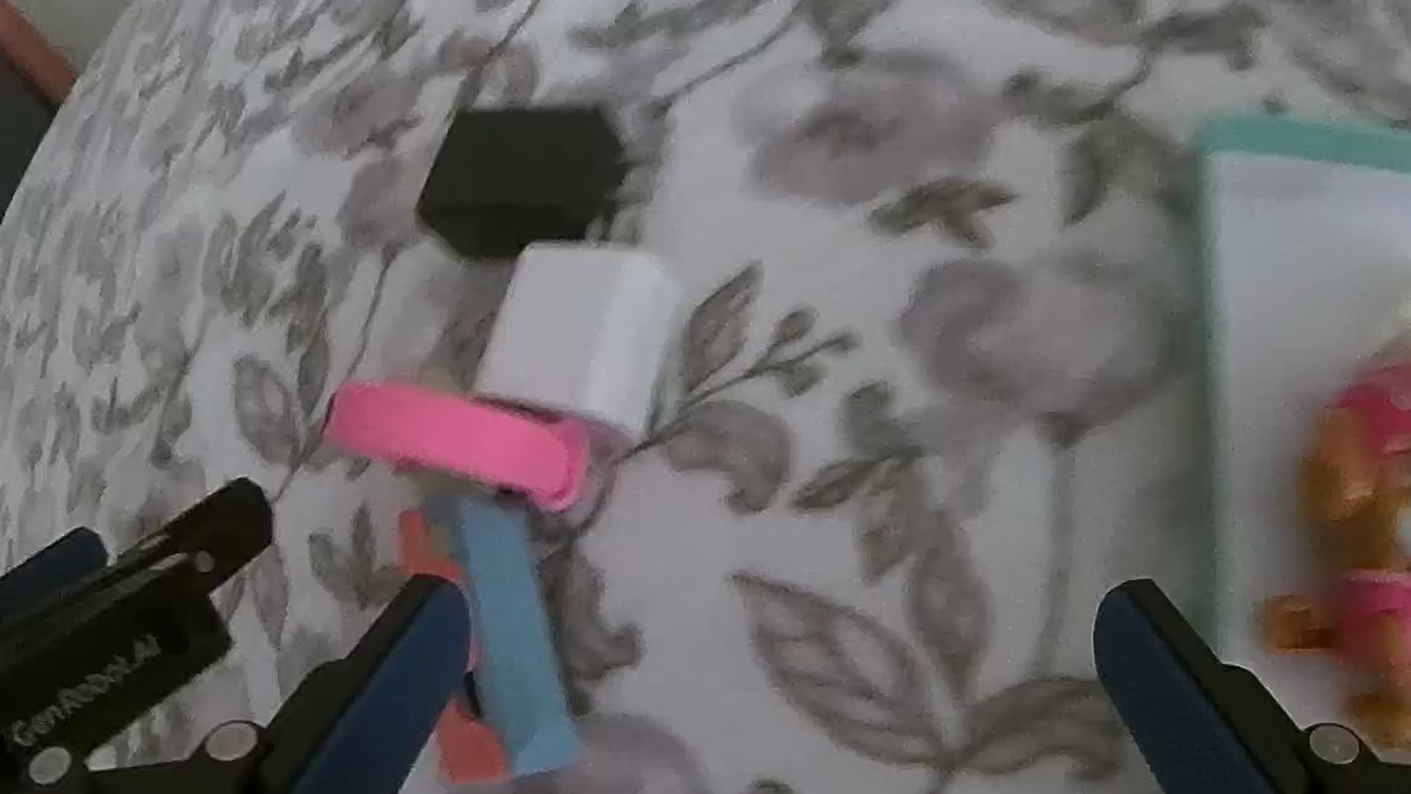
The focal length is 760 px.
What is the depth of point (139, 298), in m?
0.276
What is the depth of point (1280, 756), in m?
0.060
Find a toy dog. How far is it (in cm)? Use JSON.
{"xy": [1388, 577], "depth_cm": 10.8}
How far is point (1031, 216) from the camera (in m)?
0.183
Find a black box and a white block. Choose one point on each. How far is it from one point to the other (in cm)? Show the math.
Black box: pixel (524, 183), depth ≈ 19.4 cm
White block: pixel (585, 343), depth ≈ 17.0 cm
Difference across the image ≈ 5.0 cm
Depth difference = 19.4 − 17.0 = 2.4 cm
Straight-line distance = √(difference across the image² + depth difference²) = √(5.0² + 2.4²) = 5.5 cm
